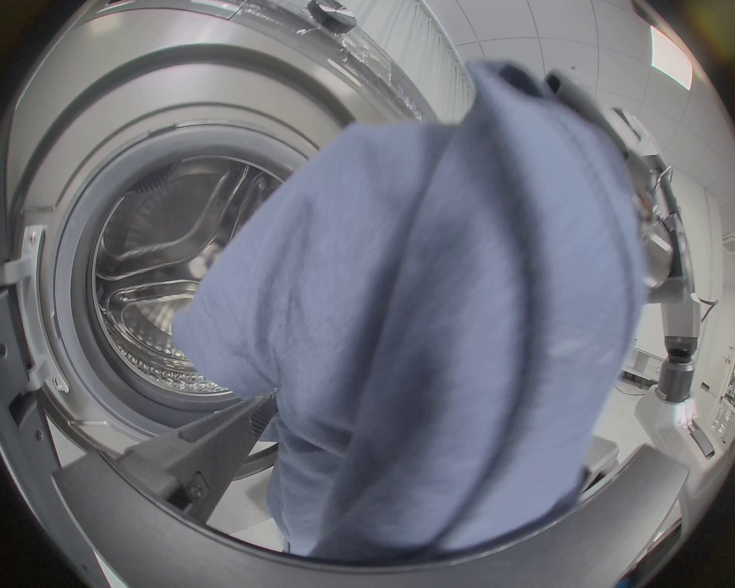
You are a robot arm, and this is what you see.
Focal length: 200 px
**Question:** What's the range from the camera to the spot at pixel (327, 119) (mm)?
**Answer:** Roughly 159 mm from the viewpoint.

**Question:** What's the z-distance of the spot at pixel (330, 136) from the camera (mm)?
**Answer:** Its depth is about 170 mm.

**Question:** Does the spot at pixel (281, 118) fall at a range of less than 290 mm from the camera?
**Answer:** yes

